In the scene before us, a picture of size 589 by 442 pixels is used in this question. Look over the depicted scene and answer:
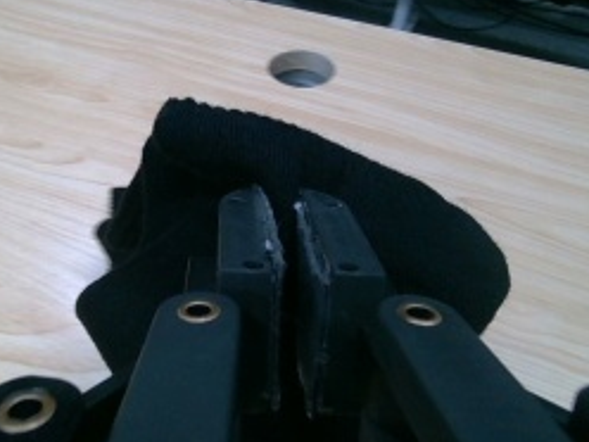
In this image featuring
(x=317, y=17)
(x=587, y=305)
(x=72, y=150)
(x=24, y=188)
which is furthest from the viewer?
(x=317, y=17)

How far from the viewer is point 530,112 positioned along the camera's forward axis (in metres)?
0.36

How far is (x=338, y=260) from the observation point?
8.1 centimetres

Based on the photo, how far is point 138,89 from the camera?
359 mm

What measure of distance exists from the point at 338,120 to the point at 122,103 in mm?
149

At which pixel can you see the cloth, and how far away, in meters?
(210, 153), 0.128 meters

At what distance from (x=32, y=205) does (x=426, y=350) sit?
273 mm

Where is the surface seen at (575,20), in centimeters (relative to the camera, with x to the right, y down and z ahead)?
(89.5, -64.5, 174.6)

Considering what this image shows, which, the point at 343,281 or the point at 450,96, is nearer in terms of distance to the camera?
the point at 343,281

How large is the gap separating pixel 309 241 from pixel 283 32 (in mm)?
365

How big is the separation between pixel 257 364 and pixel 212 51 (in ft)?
1.16

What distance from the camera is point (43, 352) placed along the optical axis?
8.80 inches

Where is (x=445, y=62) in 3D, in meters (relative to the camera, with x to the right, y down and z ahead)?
(0.112, -0.119, 0.400)

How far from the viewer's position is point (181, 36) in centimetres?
40.8

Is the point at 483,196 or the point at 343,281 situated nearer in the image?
the point at 343,281

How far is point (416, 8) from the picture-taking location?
174.9 centimetres

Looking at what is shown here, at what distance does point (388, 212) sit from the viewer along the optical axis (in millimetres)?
127

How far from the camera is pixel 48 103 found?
344mm
